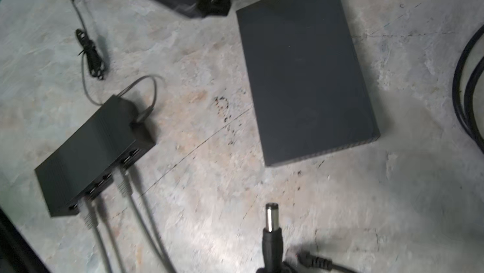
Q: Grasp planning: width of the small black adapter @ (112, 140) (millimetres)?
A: about 68 millimetres
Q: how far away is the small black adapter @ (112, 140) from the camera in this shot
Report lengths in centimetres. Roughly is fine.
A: about 25 centimetres
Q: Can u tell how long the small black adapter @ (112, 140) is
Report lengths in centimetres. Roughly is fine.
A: about 15 centimetres
